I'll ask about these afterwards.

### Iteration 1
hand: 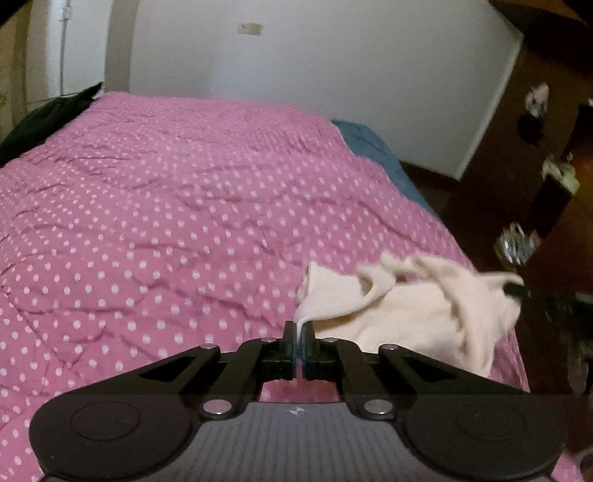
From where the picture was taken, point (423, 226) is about 0.5 m away.

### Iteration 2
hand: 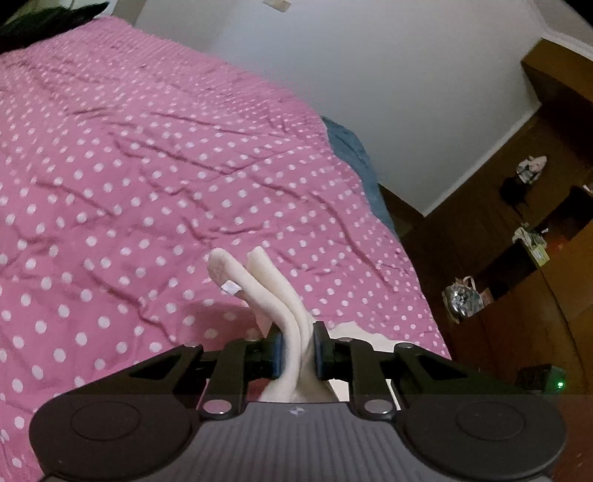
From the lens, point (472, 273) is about 2.0 m away.
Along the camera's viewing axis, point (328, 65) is 1.6 m out.
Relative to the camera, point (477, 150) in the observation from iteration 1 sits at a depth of 2.2 m.
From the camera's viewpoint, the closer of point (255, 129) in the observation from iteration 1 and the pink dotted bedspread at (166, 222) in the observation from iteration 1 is the pink dotted bedspread at (166, 222) in the observation from iteration 1.
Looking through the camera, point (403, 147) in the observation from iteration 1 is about 2.3 m away.
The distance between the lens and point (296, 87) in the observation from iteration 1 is 1.8 m.
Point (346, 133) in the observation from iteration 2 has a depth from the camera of 1.1 m.
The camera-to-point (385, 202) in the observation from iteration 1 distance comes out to 0.5 m.
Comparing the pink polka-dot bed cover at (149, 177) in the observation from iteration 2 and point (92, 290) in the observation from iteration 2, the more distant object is the pink polka-dot bed cover at (149, 177) in the observation from iteration 2.
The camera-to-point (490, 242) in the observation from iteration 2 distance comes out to 2.0 m.
